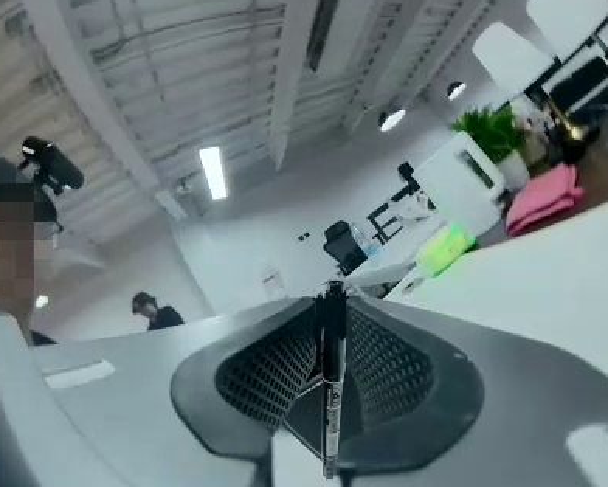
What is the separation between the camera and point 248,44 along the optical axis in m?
1.774

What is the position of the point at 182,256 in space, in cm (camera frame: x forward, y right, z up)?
(353.0, -186.6, -25.9)

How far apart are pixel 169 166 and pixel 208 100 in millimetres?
1102

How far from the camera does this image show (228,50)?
1736 mm

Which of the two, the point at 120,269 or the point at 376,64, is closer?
the point at 376,64

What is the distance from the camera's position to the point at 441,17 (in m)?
2.313

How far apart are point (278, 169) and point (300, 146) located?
66.4 cm

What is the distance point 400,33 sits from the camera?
2.237 meters

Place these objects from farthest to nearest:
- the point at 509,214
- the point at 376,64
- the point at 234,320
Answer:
the point at 376,64
the point at 509,214
the point at 234,320

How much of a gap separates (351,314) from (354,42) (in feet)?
10.062

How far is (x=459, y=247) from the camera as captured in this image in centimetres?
46.2

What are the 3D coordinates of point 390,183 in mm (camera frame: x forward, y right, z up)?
(4102, 1615, 1080)

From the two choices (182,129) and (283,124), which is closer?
(182,129)

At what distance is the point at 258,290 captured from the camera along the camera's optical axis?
3.621 metres

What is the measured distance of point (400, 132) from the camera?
4.248 m

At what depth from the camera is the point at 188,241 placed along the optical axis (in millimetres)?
3548

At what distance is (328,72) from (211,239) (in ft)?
9.657

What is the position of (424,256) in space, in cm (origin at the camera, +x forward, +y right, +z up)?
(50.9, 27.5, -4.0)

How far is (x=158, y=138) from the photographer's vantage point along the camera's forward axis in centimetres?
229.1

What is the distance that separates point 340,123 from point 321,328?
484.3 cm

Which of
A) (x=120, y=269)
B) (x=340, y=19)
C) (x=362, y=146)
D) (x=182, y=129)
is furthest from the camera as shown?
(x=362, y=146)

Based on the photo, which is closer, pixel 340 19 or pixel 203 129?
pixel 340 19

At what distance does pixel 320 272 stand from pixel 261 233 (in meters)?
1.117
